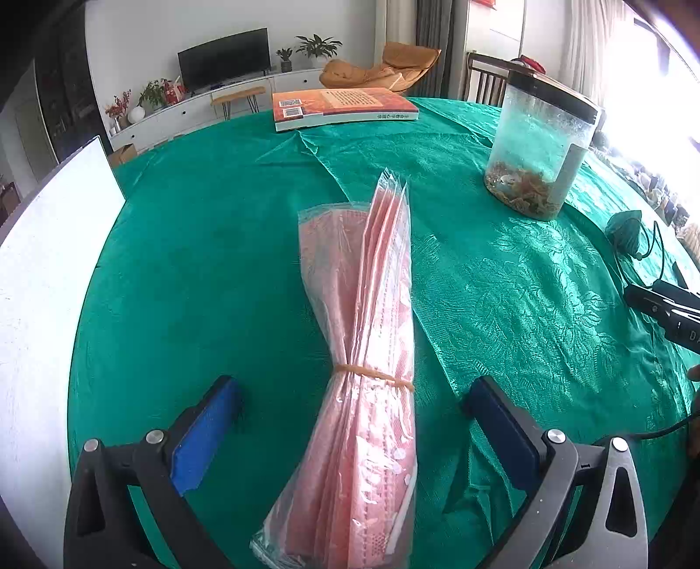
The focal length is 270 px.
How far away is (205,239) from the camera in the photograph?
164mm

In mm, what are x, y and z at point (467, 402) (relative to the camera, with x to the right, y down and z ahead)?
(48, 43, 101)

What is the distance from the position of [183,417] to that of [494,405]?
108 millimetres

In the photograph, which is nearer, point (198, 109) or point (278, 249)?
point (278, 249)

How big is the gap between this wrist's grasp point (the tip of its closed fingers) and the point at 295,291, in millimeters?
50

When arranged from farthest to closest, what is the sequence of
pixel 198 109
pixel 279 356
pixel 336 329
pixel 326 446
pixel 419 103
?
pixel 198 109 > pixel 419 103 > pixel 279 356 > pixel 336 329 > pixel 326 446

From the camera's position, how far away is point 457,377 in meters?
0.108

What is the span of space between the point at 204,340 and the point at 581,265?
0.254 meters

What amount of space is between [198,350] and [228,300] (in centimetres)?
3.2

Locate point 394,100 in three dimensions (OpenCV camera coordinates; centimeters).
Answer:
(6.1, -29.6, 31.4)

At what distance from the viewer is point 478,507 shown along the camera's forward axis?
7.4cm

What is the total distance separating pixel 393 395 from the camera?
8.3 cm

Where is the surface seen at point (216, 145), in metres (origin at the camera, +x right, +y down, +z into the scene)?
(-0.179, -0.202, 0.277)

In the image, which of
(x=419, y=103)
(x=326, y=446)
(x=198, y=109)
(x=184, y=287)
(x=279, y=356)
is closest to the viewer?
(x=326, y=446)

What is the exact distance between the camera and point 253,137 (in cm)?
28.1

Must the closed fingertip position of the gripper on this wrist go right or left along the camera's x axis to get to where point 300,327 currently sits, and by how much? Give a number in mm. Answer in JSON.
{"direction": "left", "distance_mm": 24}

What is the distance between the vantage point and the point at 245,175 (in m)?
0.215

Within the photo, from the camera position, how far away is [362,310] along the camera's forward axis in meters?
0.095

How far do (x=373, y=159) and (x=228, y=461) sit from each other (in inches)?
9.75

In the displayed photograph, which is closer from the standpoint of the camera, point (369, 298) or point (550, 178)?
point (369, 298)

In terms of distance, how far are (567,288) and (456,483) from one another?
139mm

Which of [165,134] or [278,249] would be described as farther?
[165,134]

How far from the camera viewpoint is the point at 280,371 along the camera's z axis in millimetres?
111

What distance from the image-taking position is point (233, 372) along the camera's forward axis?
109 millimetres

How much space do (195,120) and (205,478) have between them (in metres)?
2.804

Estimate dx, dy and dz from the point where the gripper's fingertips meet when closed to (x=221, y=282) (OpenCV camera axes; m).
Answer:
(-0.075, -0.045, 0.010)

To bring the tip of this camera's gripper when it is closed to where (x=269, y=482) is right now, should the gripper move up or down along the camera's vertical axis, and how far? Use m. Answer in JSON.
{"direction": "down", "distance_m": 0.035}
